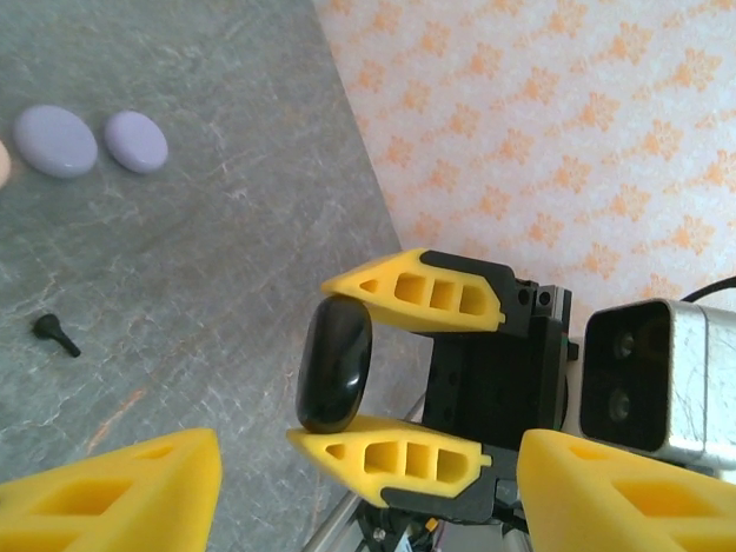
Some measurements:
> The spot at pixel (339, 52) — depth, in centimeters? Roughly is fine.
About 82 cm
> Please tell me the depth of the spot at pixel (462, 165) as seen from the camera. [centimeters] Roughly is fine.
About 77 cm
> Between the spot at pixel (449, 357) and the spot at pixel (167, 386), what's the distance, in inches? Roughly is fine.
About 9 in
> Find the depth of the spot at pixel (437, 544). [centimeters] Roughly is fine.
About 59 cm
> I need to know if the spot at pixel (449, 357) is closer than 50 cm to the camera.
Yep
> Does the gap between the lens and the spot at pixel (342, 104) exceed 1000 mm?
Nope
